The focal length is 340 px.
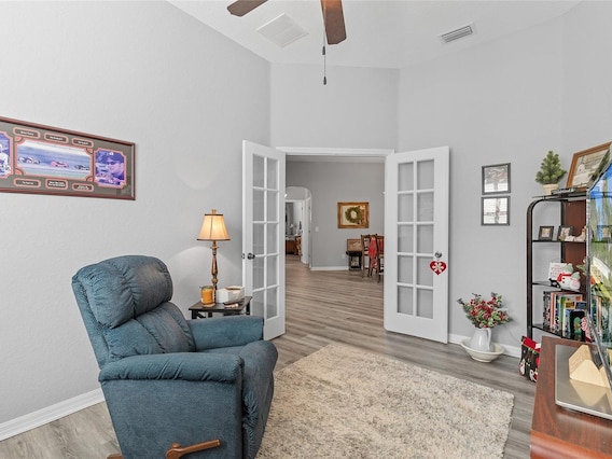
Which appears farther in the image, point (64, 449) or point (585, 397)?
point (64, 449)

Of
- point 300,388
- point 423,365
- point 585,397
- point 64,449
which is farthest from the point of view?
point 423,365

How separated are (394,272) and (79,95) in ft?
10.8

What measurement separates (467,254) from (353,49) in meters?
2.35

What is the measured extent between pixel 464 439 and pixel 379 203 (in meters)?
7.67

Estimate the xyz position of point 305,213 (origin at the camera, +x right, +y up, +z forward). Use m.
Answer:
(-0.03, 0.49, 10.74)

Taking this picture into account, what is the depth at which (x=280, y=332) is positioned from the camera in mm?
3721

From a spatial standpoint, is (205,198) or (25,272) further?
(205,198)

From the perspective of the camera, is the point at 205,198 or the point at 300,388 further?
the point at 205,198

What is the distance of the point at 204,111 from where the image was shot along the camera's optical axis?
10.0 ft

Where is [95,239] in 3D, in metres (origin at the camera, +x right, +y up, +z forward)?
(-1.44, -0.07, 2.30)

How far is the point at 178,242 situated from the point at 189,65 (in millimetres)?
1523

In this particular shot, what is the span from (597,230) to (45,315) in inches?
111

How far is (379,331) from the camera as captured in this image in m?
3.93

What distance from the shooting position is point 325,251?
920 cm

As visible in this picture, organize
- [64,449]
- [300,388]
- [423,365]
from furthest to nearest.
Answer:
[423,365] → [300,388] → [64,449]

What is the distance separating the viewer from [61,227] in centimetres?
214

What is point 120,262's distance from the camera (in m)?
1.74

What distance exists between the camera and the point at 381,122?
3.89 meters

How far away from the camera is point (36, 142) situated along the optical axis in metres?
2.02

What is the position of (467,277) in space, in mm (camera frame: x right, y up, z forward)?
(1605, -480, 3511)

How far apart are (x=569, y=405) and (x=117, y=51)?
311cm

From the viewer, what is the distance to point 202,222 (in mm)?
3083
